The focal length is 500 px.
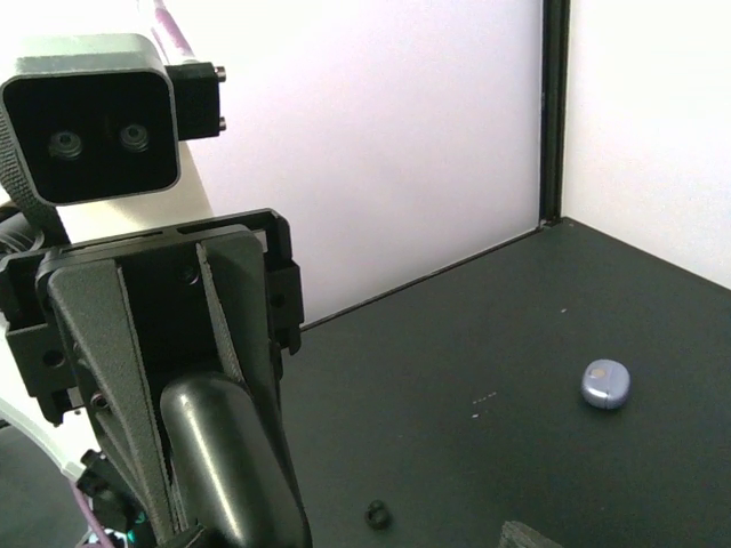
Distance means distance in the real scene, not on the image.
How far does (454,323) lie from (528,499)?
27.7cm

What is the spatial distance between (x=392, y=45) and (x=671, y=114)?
388mm

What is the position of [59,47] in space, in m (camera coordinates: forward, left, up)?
(0.126, 0.080, 0.060)

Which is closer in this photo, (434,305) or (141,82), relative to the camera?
(141,82)

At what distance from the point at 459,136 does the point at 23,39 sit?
74.2 cm

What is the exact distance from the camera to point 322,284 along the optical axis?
807 mm

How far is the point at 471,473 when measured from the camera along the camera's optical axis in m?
0.509

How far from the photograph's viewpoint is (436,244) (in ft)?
2.880

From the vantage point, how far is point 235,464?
0.356 feet

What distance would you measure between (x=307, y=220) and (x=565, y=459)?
464 millimetres

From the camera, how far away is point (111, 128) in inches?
5.32

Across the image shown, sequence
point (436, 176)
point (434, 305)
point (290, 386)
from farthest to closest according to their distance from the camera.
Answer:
point (436, 176), point (434, 305), point (290, 386)

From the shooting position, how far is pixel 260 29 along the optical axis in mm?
613

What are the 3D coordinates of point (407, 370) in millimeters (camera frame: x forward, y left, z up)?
(649, -54, -126)

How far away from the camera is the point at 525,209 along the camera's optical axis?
3.078ft

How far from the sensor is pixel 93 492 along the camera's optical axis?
0.404m

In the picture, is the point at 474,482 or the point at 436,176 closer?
the point at 474,482

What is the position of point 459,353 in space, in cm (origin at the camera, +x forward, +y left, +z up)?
(65.8, -12.4, -10.5)

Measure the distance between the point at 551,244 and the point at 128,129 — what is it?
0.801 meters

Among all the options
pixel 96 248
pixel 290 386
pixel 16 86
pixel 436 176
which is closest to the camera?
pixel 16 86

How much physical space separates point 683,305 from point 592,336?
0.135 meters

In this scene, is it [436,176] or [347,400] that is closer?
[347,400]

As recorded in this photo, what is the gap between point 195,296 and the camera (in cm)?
15.1
